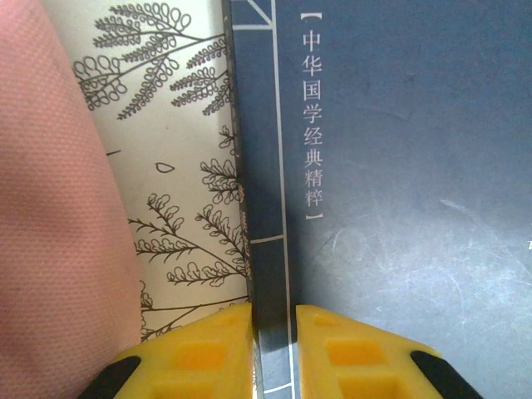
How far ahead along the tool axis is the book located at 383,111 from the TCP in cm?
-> 1.6cm
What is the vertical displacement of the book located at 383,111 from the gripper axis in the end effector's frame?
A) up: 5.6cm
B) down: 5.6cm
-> A
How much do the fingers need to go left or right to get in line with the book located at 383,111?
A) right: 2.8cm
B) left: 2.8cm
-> A
